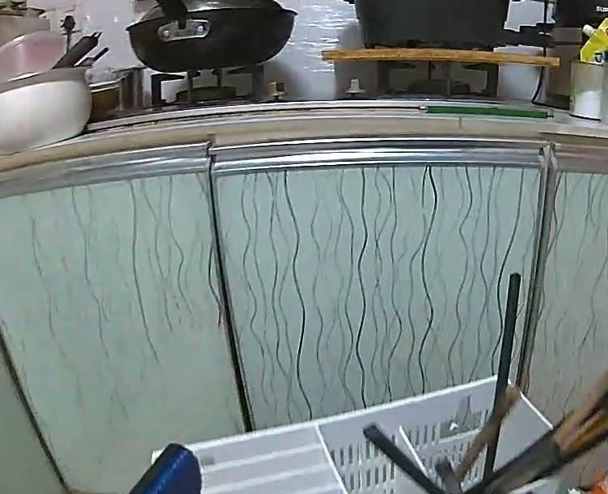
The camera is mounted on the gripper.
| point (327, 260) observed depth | 68.2 centimetres |
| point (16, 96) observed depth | 62.5 centimetres |
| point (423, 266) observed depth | 67.3 centimetres |
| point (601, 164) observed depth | 58.5 centimetres |
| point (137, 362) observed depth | 76.4 centimetres |
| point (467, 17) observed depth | 75.5 centimetres |
